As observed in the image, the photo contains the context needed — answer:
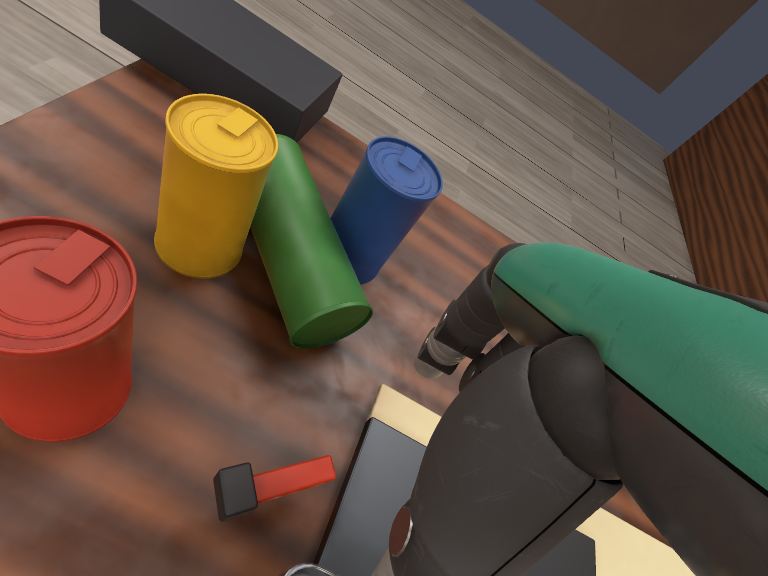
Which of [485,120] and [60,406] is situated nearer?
[60,406]

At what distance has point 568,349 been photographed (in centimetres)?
9.3

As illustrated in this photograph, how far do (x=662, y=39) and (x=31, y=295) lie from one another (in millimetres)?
5916

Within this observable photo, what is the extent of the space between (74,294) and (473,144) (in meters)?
2.299

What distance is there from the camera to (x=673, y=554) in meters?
0.364

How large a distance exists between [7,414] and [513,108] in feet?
9.840

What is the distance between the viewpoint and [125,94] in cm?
38.0

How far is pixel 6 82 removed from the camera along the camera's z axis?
122.5cm

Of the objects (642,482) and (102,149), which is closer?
(642,482)

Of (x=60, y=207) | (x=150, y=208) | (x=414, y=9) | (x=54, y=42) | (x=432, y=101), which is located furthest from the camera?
(x=414, y=9)

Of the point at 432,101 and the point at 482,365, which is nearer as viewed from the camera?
the point at 482,365

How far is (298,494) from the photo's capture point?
268 mm

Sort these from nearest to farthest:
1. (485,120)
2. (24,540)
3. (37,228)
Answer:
(37,228) → (24,540) → (485,120)

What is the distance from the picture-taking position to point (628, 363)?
80mm

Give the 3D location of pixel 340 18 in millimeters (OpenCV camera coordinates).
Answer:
(-235, -1458, 2369)

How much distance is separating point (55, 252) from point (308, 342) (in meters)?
0.174

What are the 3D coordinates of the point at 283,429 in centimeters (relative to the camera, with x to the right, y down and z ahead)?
(-6.5, 9.2, 28.5)

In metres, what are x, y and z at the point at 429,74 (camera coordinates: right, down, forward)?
(0.258, -1.213, 2.488)

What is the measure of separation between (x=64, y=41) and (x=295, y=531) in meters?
1.767

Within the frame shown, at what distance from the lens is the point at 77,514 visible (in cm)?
21.7

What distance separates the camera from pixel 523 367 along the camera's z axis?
0.315 ft

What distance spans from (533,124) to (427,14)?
1080 millimetres

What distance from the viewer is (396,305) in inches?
15.25
